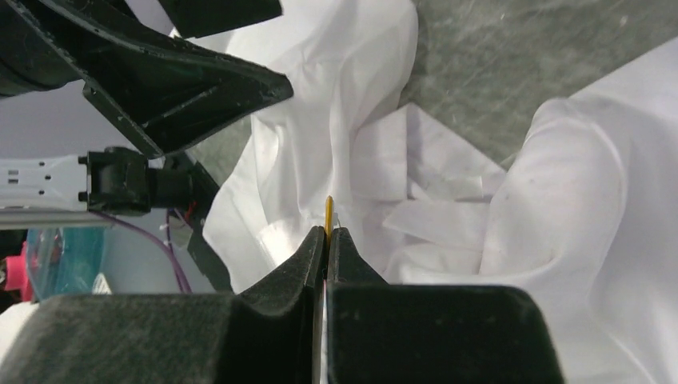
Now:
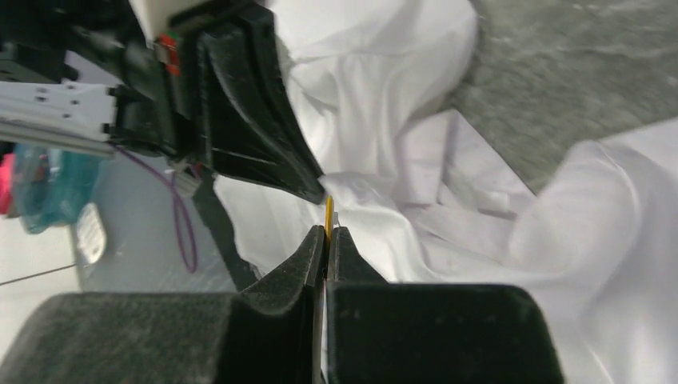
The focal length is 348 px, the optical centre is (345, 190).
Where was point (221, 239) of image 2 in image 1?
[217, 284]
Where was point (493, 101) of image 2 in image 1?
[448, 85]
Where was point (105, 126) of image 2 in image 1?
[80, 195]
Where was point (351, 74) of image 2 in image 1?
[298, 91]
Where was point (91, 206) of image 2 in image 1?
[101, 275]
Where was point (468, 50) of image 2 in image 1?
[411, 41]
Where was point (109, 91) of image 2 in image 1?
[80, 160]
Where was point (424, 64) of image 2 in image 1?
[368, 64]
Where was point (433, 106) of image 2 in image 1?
[390, 104]
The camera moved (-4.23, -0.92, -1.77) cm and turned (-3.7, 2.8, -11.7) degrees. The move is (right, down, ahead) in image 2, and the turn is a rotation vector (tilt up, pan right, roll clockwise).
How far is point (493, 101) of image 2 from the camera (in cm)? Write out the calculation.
Match in image 1: (448, 85)
Lens distortion: small
Without the rotation = (448, 85) rotated by (3.7, -2.8, 11.7) degrees = (453, 84)
Disparity in x = 453 - 493 = -40 px
Pixels from centre = 453 - 345 = 108 px
Depth = (focal length * move right - pixels from centre * move ahead) / disparity = (348 * (-4.23) - 108 * (-1.77)) / (-40) = (-1472.04 - (-191.16)) / (-40) = -1280.88 / (-40) = 32.0 cm
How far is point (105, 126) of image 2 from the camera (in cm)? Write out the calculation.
Match in image 1: (80, 195)
Lens distortion: small
Without the rotation = (80, 195) rotated by (3.7, -2.8, 11.7) degrees = (57, 114)
Disparity in x = 57 - 105 = -48 px
Pixels from centre = 57 - 345 = -288 px
Depth = (focal length * move right - pixels from centre * move ahead) / disparity = (348 * (-4.23) - (-288) * (-1.77)) / (-48) = (-1472.04 - 509.76) / (-48) = -1981.8 / (-48) = 41.3 cm
